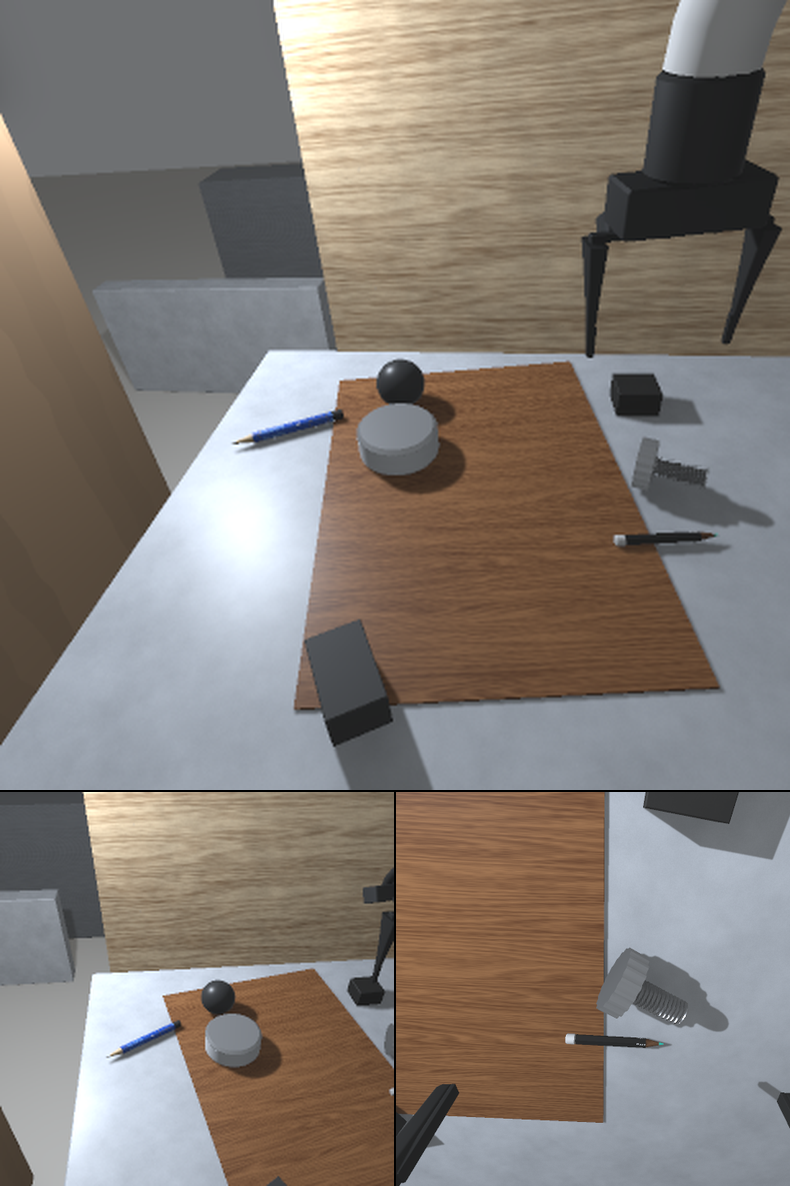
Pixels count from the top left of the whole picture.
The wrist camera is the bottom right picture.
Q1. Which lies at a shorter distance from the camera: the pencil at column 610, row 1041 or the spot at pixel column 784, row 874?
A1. The spot at pixel column 784, row 874

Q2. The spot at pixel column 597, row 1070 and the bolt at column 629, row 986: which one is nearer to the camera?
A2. The bolt at column 629, row 986

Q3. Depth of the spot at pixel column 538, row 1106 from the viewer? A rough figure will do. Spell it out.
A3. Thirteen inches

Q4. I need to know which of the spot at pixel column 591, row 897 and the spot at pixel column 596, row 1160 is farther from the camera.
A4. The spot at pixel column 596, row 1160

